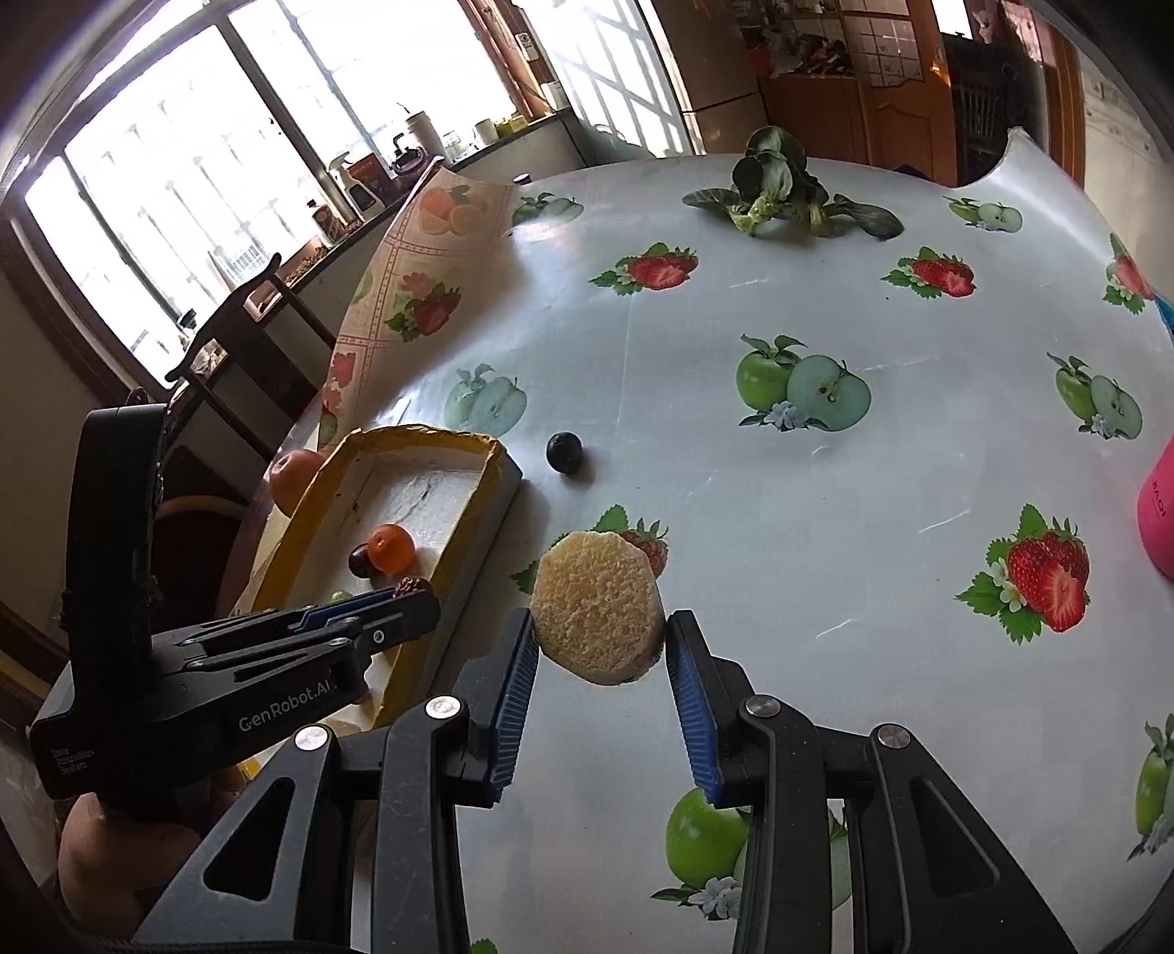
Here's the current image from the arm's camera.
Q: Wider than 2 cm? I mean the pale round fruit slice at x=596, y=607.
A: Yes.
Q: So how far away from us is the pale round fruit slice at x=596, y=607 in this picture (centimetres)? Just the number.
A: 11.2
